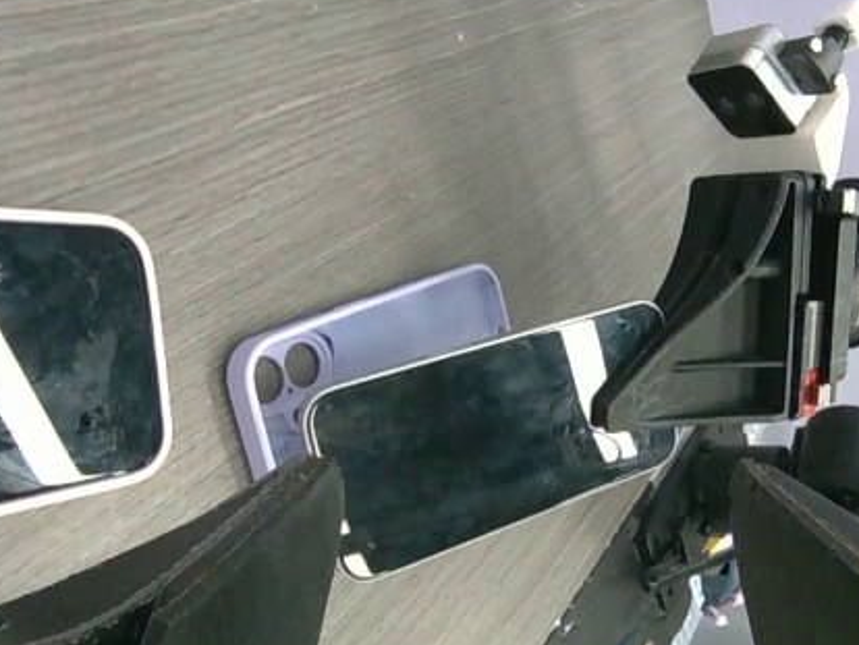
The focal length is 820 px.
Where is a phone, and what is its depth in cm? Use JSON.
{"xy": [25, 368], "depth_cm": 20.3}
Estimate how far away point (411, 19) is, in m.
0.355
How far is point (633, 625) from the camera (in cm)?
50.4
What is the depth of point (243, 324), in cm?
27.3
